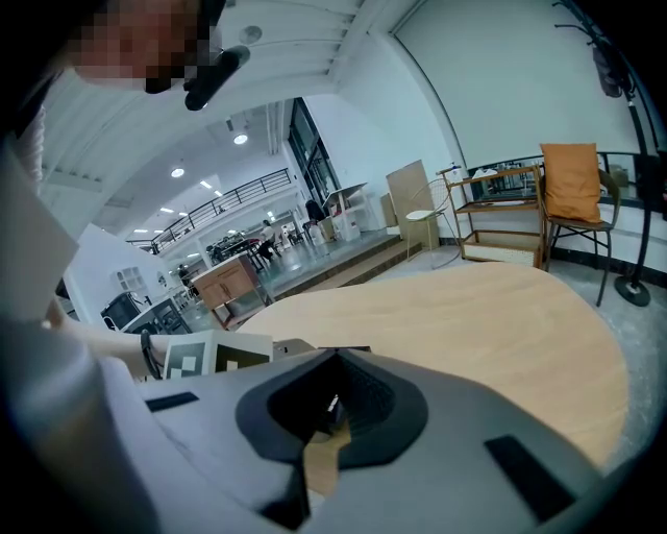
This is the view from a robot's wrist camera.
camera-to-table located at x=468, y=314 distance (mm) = 246
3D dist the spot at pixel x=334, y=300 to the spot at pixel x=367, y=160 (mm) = 2444
